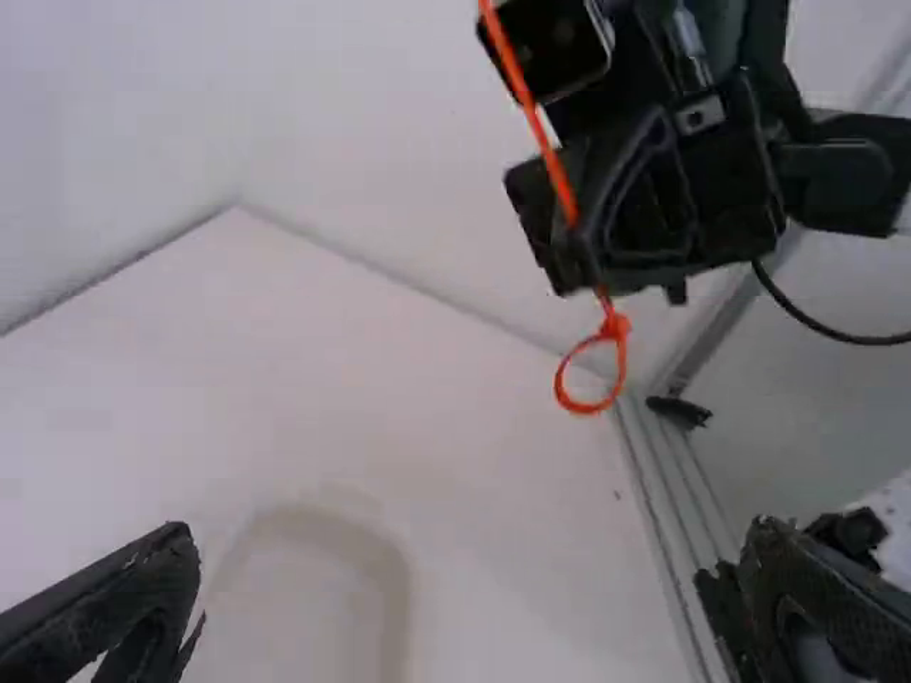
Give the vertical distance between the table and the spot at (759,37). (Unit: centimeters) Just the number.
43

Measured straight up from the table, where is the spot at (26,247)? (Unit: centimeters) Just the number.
6

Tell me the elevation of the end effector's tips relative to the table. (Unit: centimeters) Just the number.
29

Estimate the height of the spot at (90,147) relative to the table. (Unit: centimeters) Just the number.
14

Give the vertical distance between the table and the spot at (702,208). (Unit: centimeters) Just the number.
35

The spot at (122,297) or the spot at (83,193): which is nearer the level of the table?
spot at (122,297)

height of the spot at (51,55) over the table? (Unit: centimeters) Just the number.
22

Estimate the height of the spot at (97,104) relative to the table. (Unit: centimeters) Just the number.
18

